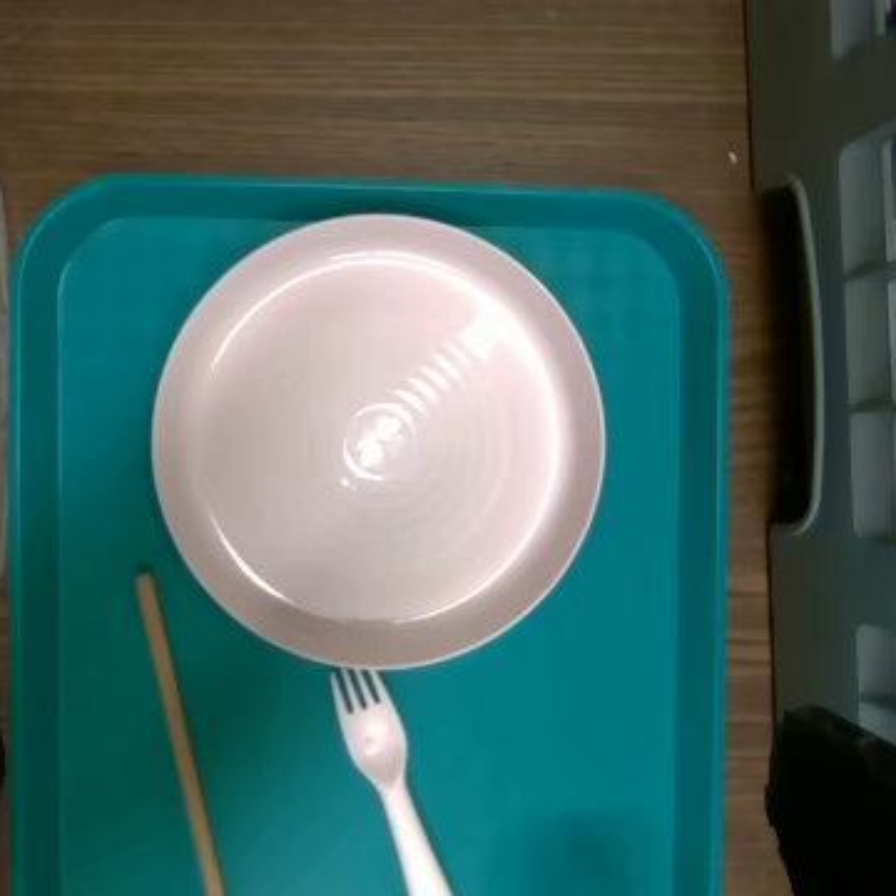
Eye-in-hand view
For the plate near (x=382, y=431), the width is 18.7 centimeters.
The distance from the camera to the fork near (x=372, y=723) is 34.7 centimeters.
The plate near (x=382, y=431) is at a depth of 34.9 centimeters.
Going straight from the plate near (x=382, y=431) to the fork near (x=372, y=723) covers 12.5 centimeters.
